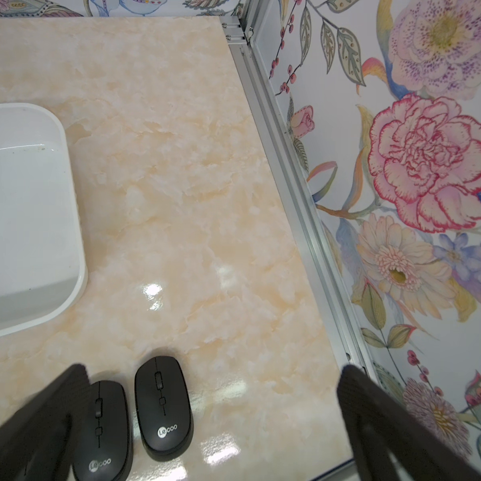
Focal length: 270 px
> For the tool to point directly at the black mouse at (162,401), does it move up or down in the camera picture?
down
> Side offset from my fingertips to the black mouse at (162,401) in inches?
2.3 left
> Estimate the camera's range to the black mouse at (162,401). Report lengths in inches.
11.6
